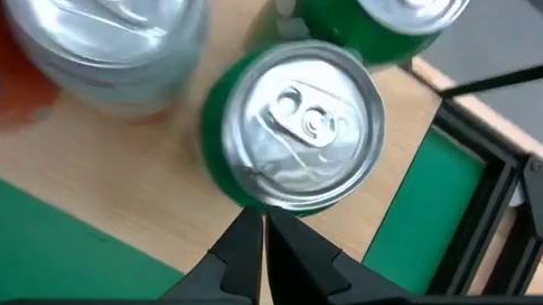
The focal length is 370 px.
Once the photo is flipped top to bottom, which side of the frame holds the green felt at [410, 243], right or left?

Right

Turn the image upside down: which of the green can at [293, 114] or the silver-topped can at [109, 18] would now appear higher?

The green can

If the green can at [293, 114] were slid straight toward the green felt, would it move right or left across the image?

Right

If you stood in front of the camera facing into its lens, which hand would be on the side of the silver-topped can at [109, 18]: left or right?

Right

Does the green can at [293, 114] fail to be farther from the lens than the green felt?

Yes

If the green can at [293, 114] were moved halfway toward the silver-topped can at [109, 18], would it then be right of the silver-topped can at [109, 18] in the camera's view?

Yes

